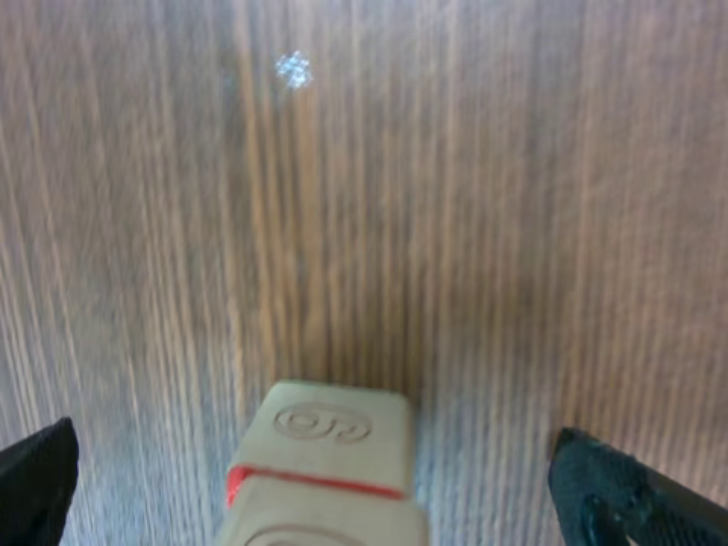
<question>What's the range from the camera to the tower near (319, 433)? Answer in centimeters. A rough figure will do. Reply in plain English.</question>
<answer>Depth: 9 cm.</answer>
